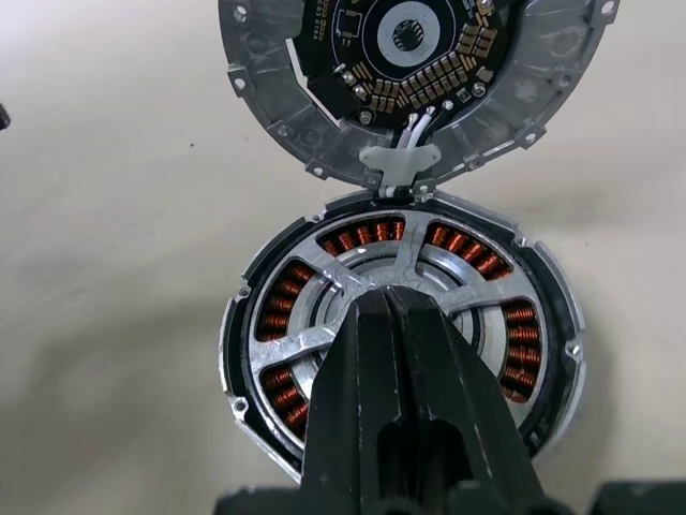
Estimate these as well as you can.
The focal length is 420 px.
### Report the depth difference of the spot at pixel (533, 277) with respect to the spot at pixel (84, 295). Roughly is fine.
-56 millimeters.

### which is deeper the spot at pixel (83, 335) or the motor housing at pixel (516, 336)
The spot at pixel (83, 335).

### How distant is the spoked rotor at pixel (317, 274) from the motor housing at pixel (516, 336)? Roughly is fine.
54 millimeters.

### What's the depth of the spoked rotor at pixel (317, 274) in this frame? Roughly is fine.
118 millimeters.

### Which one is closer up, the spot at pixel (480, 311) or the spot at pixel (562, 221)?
The spot at pixel (480, 311).

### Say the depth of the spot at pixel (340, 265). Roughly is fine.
116 millimeters.

